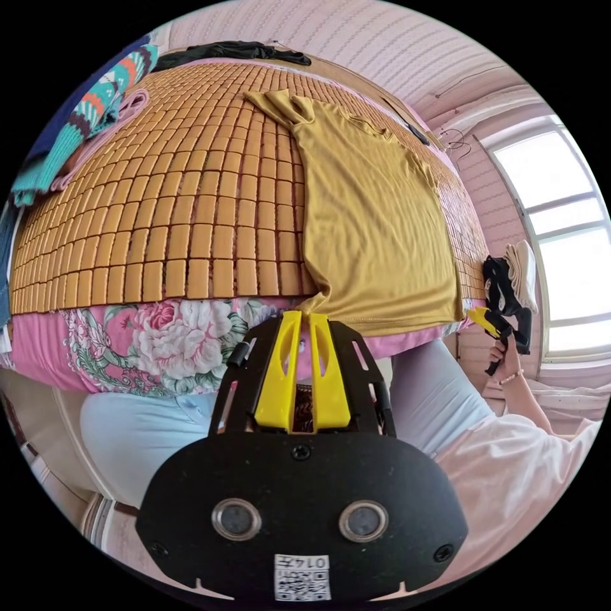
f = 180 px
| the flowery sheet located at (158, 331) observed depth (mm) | 138 |
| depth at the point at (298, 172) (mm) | 220 |
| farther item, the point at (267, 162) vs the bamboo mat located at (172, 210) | point at (267, 162) |
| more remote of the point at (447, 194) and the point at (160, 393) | point at (447, 194) |
